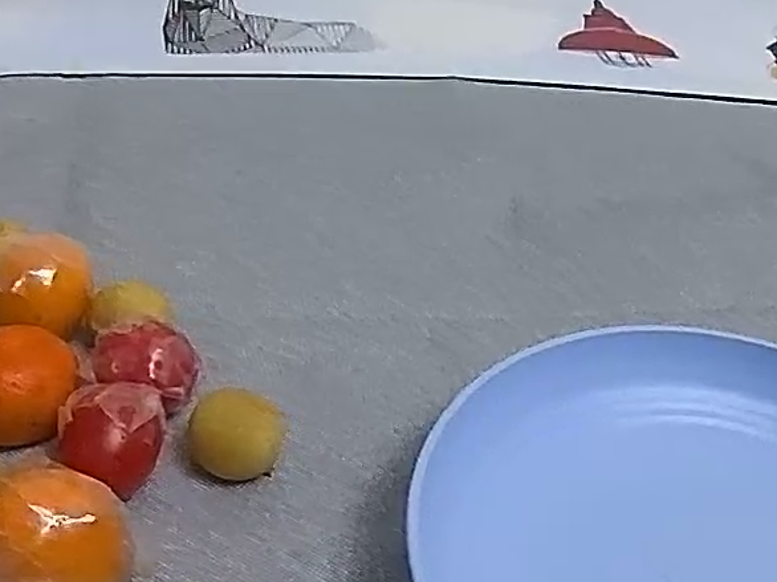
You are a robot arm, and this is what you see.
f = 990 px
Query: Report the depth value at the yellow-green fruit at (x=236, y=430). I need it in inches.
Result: 10.7 inches
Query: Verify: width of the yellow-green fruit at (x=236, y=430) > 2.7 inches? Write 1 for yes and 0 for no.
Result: 0
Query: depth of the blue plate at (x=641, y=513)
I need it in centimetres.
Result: 28.8 centimetres
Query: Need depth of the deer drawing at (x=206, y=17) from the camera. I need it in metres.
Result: 0.535 metres
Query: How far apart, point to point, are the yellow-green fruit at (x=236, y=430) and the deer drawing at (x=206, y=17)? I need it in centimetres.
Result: 36.7 centimetres
